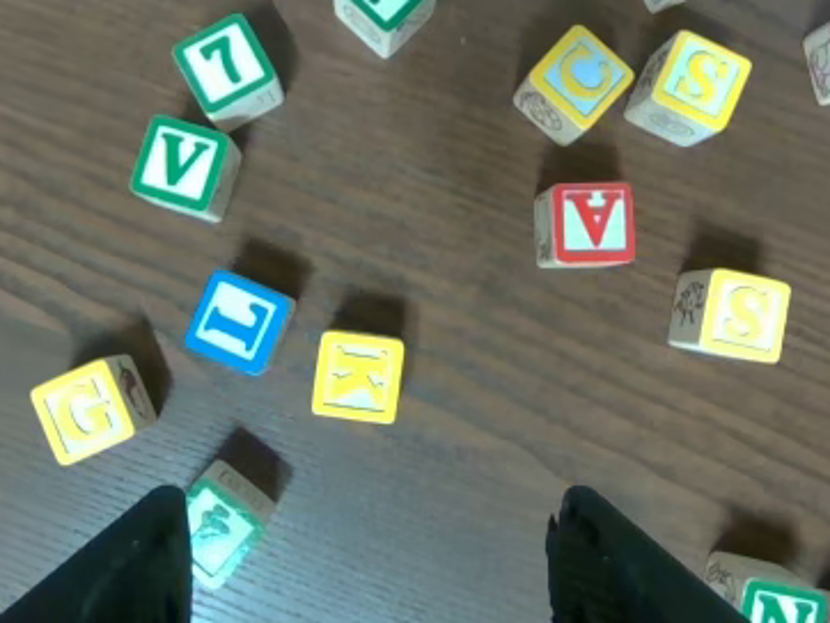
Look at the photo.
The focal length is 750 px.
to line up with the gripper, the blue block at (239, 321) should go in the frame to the right.
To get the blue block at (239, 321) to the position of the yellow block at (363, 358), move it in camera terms 4.4cm to the right, 1.3cm down and 0.1cm back.
